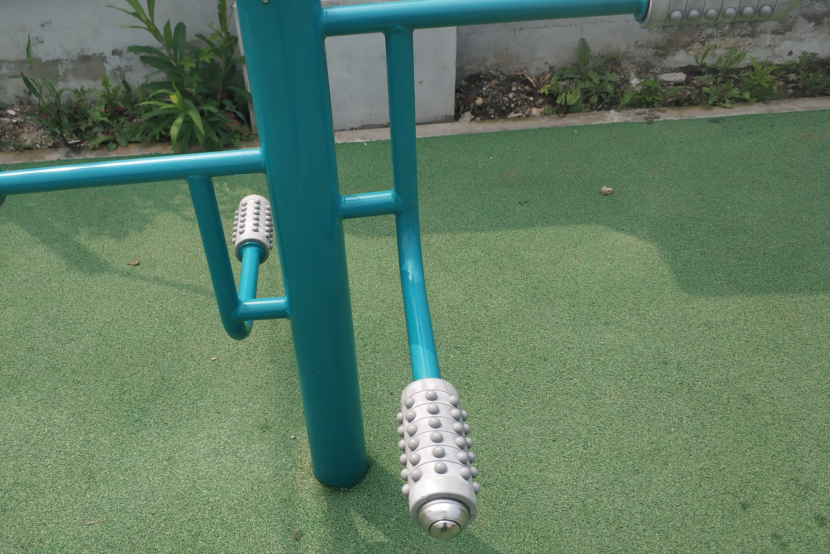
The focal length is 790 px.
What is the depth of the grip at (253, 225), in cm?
186.7
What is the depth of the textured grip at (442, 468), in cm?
100.6
